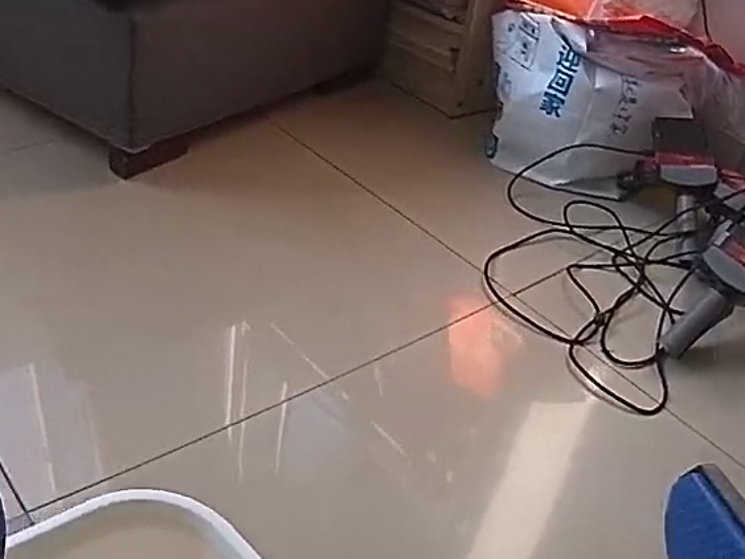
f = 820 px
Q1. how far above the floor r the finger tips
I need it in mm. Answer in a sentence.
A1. The drop is 444 millimeters.

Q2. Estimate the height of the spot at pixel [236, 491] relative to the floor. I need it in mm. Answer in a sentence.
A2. Its height is 0 millimeters.

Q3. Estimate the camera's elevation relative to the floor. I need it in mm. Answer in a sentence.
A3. The camera is at 547 millimeters.

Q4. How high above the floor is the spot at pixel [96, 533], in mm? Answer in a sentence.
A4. It's 258 millimeters up.

